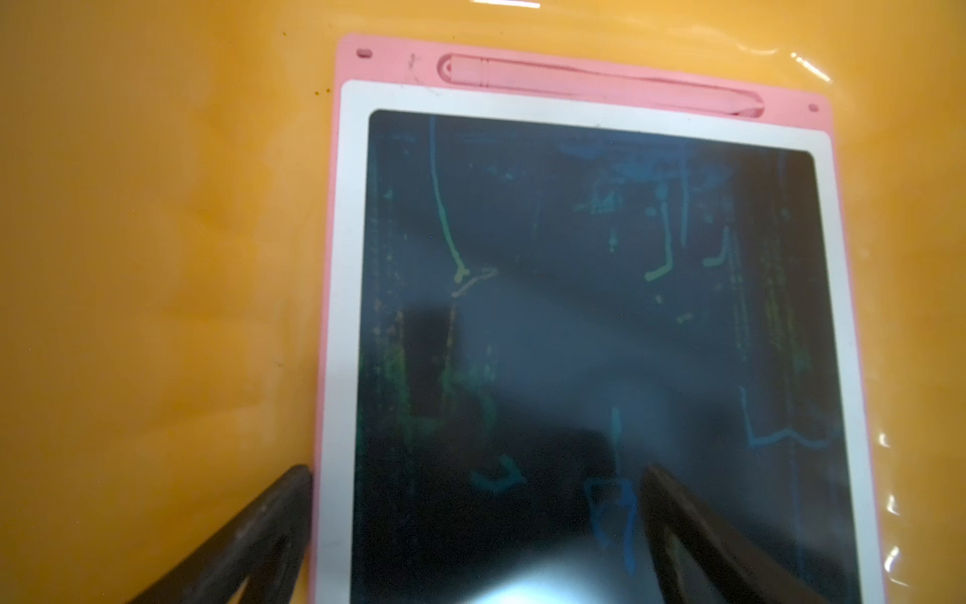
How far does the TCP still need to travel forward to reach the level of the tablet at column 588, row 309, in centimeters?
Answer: 3 cm.
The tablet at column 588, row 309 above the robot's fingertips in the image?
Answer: Yes.
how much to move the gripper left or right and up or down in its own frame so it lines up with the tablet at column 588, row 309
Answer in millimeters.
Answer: 34 mm right and 37 mm up.
